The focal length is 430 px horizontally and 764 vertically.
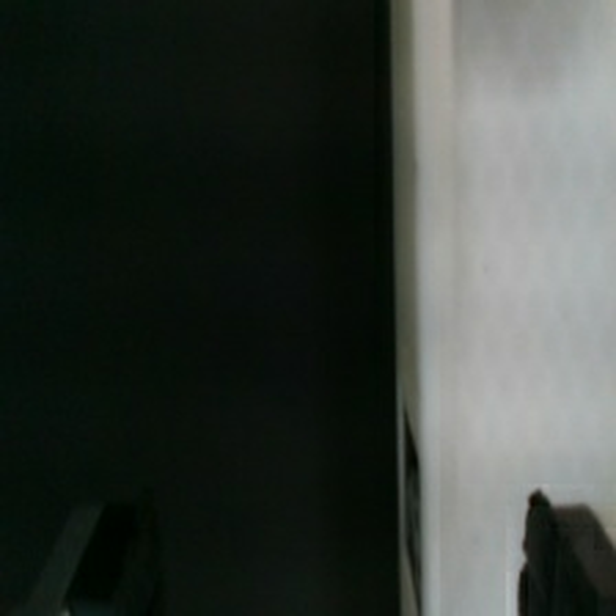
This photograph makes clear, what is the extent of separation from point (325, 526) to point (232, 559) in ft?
0.094

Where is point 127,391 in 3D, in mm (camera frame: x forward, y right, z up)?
(125, -53, -14)

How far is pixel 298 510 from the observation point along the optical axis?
12.8 cm

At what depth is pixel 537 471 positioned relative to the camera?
122 mm

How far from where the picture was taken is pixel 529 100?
108 mm

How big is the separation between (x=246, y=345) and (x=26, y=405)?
0.066 meters

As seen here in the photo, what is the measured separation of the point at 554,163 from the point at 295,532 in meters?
0.090

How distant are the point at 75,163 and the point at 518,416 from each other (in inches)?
4.97

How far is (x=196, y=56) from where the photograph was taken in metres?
0.112

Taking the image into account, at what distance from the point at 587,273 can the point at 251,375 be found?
0.297ft

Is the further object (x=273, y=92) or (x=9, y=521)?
(x=9, y=521)

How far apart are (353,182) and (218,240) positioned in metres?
0.037

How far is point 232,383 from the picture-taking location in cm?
12.3

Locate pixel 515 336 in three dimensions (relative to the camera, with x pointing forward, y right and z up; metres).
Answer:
(0.117, 0.054, -0.005)

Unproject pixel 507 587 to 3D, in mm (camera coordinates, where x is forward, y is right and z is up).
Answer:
(126, 56, -46)

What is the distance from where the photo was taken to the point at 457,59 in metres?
0.108

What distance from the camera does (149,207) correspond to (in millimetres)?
118

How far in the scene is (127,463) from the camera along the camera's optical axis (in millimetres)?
128

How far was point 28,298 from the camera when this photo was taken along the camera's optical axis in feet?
0.403

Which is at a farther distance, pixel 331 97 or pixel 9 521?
pixel 9 521
